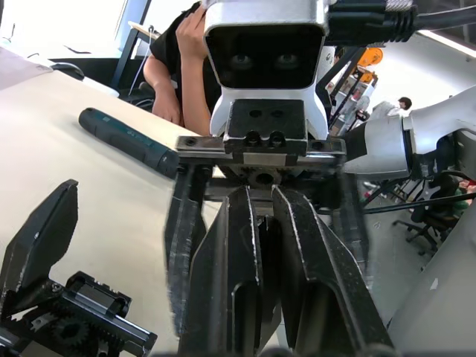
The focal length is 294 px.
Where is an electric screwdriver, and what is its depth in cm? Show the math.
Position in the image: (127, 138)
Edges: (124, 152), (136, 129)
Size in the image = √((136 − 124)² + (152 − 129)²) = 26 px
Real size ≈ 3.8 cm
Depth = focal length × real size ÷ size in the image = 294 × 3.8 ÷ 26 = 43.0 cm
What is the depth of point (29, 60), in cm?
56.2
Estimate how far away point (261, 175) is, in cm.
13.7
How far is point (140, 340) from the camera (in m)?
0.15
